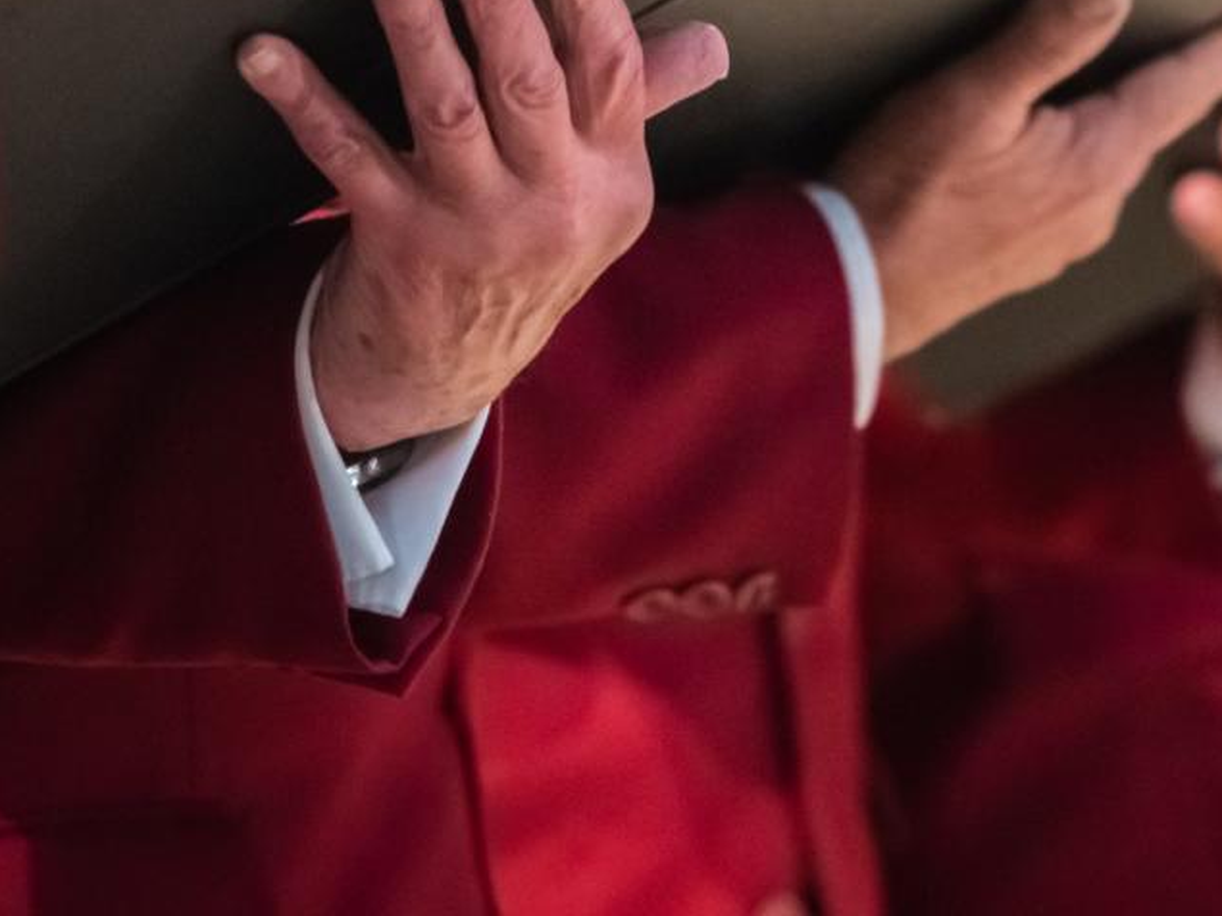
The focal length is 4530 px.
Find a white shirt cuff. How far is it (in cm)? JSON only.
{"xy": [385, 510], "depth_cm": 144.7}
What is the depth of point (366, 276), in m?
1.393
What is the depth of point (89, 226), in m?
1.387
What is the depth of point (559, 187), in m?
1.359
